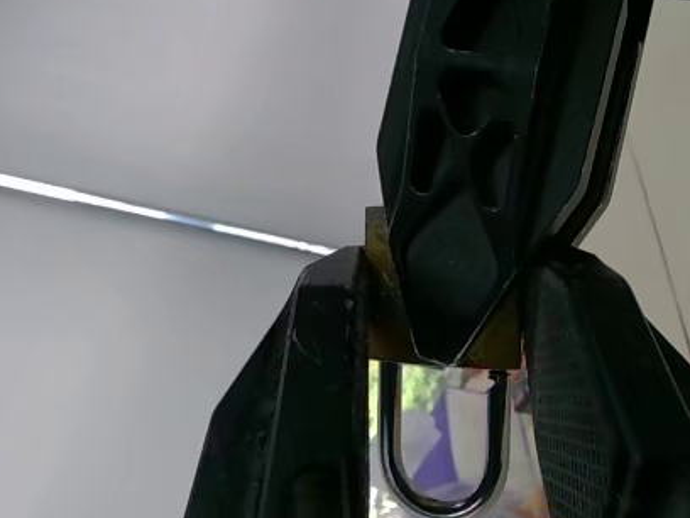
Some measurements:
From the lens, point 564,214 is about 0.087 m away.
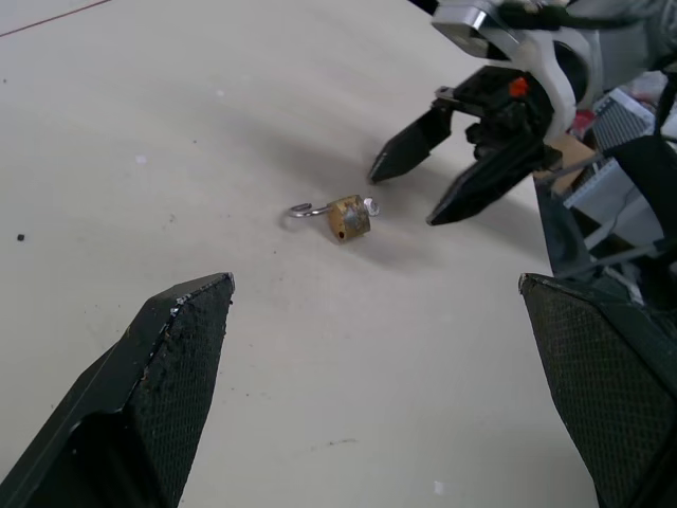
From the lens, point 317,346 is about 0.185 m away.
